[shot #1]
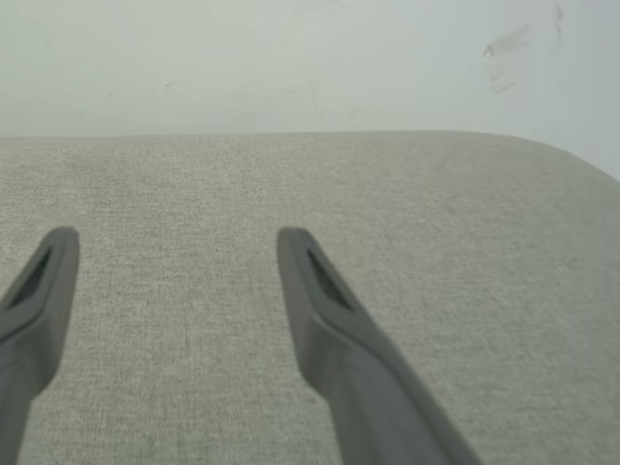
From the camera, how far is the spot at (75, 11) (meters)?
0.478

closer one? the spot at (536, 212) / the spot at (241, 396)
spot at (241, 396)

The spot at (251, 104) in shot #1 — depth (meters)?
0.586

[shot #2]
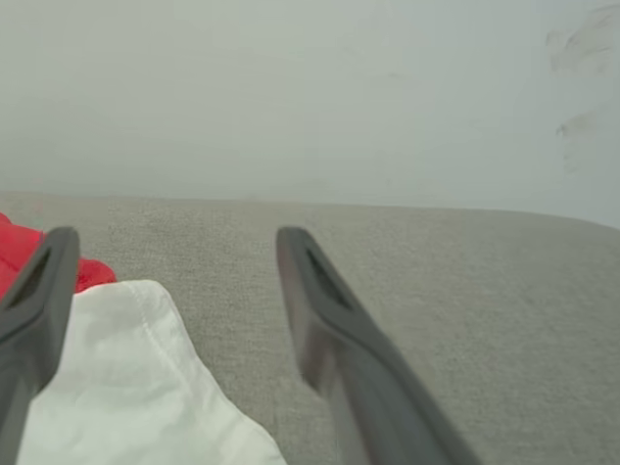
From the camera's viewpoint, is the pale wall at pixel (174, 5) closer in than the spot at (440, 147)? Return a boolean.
true

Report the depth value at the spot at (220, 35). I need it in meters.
0.533

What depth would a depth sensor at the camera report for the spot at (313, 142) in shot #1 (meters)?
0.409

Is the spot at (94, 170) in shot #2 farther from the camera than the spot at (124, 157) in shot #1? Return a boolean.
true

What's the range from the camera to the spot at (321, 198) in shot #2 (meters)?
0.648

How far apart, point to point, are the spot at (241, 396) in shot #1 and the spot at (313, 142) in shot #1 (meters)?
0.256

